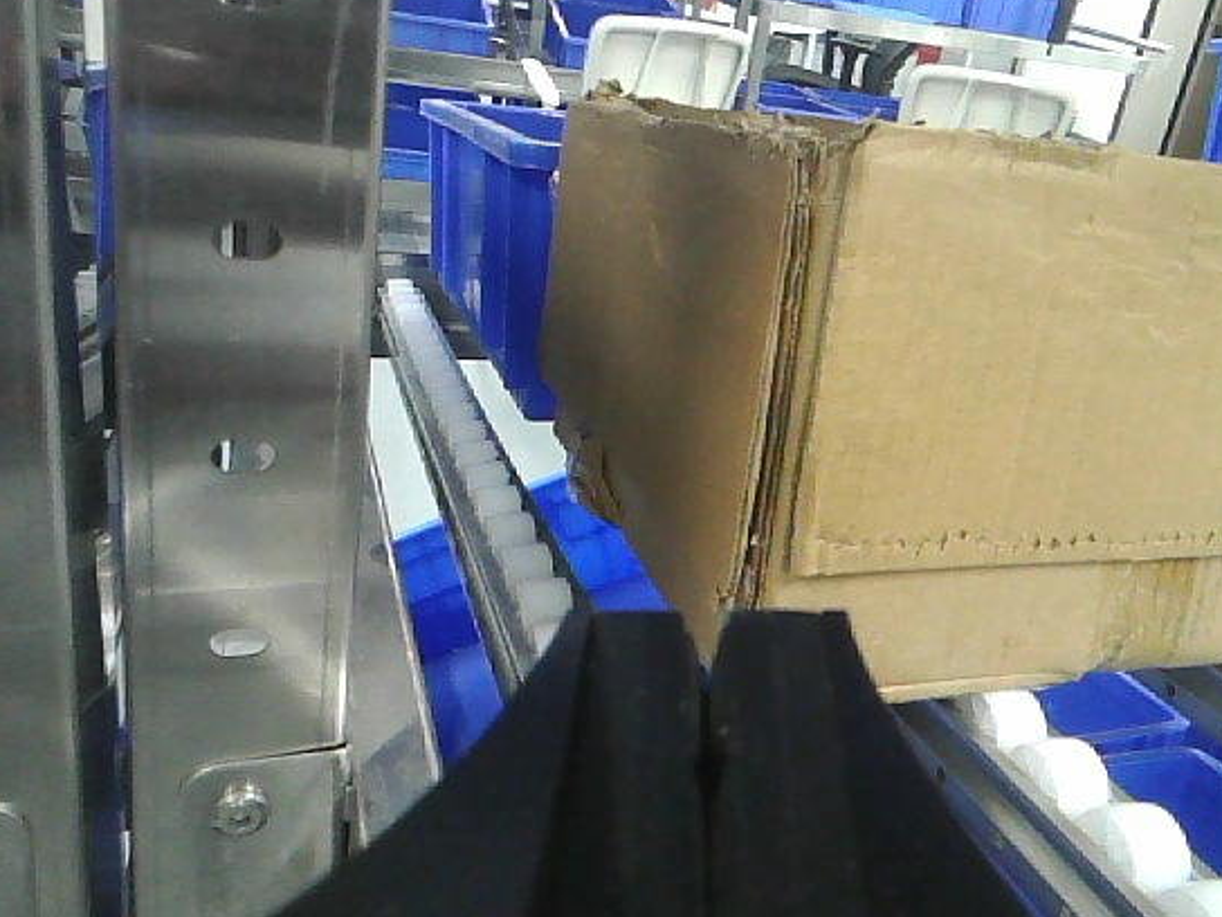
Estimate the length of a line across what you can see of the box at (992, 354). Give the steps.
Real span ≈ 19.6 cm
Endpoints: (957, 690), (1015, 141)
Span in pixels = √((1015 - 957)² + (690 - 141)²) = 552 px
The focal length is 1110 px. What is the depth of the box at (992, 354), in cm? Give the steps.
Depth = focal length · real span / span in pixels = 1110 · 19.6 / 552 = 39.4 cm
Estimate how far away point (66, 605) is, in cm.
28.0
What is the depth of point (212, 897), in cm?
30.2
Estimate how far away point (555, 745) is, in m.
0.090
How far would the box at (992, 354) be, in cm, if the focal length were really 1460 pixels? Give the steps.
Depth = focal length · real span / span in pixels = 1460 · 19.6 / 552 = 51.8 cm
